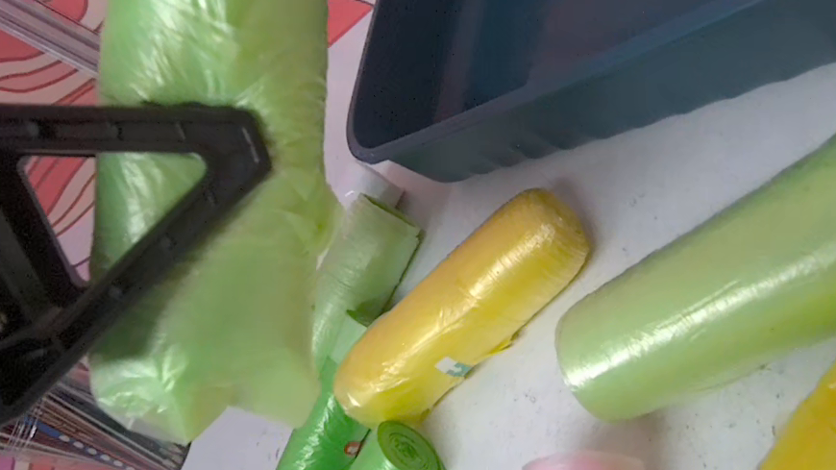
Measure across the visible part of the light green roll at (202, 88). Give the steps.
Physical size ≈ 5.4 cm
Edges: (99, 86), (323, 92)
Size in pixels = √((323 - 99)² + (92 - 86)²) = 224 px
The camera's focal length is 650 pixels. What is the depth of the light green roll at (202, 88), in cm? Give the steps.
Distance = focal length × physical size / size in pixels = 650 × 5.4 / 224 = 15.7 cm
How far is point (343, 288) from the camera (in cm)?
43.0
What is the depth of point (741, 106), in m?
0.288
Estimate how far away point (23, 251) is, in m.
0.156
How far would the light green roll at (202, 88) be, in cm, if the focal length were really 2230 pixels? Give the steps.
Distance = focal length × physical size / size in pixels = 2230 × 5.4 / 224 = 53.8 cm
